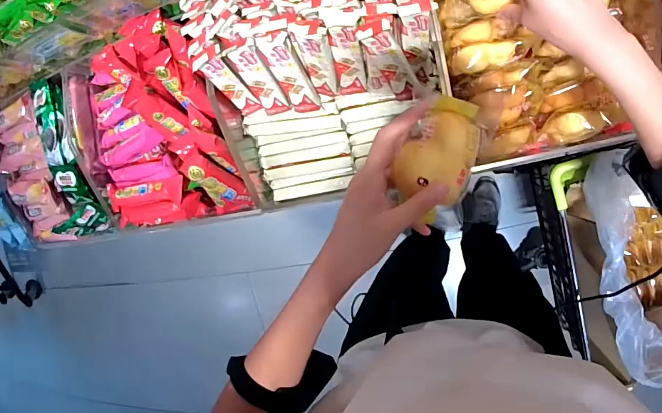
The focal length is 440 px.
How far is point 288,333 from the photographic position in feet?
1.14

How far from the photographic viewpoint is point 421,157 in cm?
34.2

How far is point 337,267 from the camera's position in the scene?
336 mm

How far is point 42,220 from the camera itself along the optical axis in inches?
23.75

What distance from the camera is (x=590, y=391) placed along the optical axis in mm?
250

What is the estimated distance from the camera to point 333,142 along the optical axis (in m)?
0.49

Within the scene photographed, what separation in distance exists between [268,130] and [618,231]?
44.7cm

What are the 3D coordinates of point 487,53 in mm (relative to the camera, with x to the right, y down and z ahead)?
(161, -160, 420)

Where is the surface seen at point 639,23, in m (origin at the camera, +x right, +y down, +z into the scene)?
(0.343, -0.205, 0.375)

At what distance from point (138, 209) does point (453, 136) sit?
0.42 meters

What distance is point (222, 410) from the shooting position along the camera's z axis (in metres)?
0.35

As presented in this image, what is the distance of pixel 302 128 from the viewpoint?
48.1 centimetres

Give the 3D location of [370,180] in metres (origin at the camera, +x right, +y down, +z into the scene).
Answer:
(0.030, -0.019, 0.331)

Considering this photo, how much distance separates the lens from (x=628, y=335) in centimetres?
47.6

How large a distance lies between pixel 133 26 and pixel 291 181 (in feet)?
0.84
